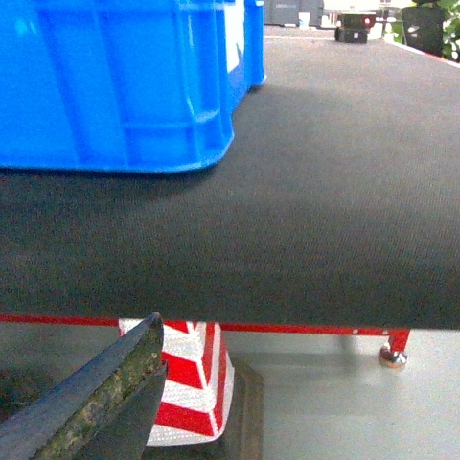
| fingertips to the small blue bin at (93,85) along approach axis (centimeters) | 15.4 |
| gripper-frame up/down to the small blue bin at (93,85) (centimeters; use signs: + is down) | -3.6 |
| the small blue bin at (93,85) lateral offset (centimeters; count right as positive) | -12.3 |
